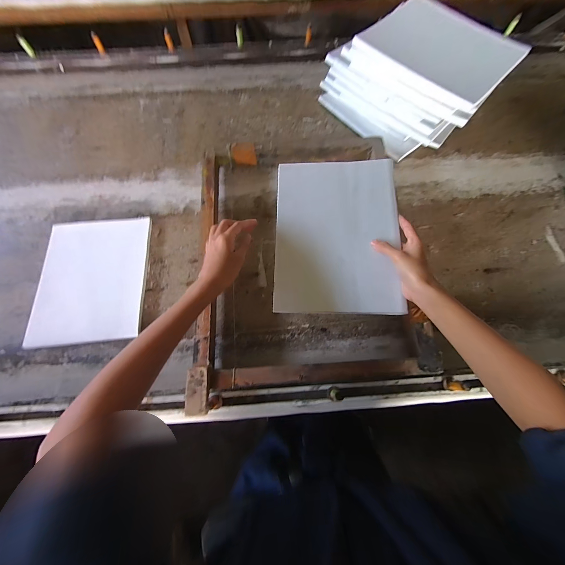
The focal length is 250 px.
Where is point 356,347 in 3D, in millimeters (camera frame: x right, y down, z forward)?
(137, 120, 455)

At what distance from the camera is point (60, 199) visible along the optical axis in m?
0.56

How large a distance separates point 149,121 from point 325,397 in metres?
0.77

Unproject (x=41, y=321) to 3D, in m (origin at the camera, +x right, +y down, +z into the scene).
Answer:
(-0.446, 0.072, 0.456)

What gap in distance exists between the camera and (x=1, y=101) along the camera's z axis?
0.66 metres

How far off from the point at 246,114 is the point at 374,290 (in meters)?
0.57

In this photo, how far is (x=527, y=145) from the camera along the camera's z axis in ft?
1.98

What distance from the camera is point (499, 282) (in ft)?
1.59

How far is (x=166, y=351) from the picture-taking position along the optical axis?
0.31 metres

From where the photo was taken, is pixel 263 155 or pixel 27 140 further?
pixel 27 140

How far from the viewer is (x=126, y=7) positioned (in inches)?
32.82

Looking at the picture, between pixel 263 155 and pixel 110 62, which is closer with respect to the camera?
pixel 263 155

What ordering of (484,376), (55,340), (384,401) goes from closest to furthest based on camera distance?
(484,376), (384,401), (55,340)

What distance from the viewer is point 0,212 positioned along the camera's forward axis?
21.36 inches

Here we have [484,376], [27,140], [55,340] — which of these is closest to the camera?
[484,376]

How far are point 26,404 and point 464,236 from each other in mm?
888

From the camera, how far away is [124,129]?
623 millimetres

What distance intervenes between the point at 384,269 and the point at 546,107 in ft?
2.25

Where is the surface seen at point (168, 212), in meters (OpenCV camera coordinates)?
(-0.255, -0.156, 0.548)

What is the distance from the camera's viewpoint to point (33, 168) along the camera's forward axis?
1.950ft

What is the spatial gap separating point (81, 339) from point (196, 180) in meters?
0.40

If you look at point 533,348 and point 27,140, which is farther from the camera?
point 27,140

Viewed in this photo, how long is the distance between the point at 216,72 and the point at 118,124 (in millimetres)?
310
